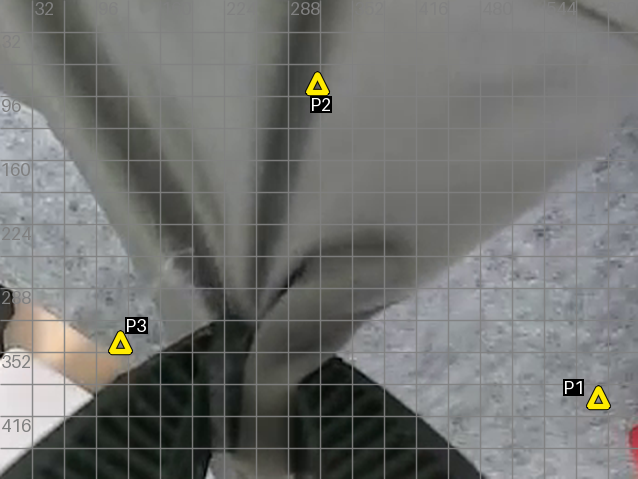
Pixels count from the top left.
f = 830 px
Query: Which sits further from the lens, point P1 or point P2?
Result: Point P1.
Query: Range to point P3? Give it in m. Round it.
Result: About 0.23 m.
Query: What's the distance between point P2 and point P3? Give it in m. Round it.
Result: About 0.11 m.
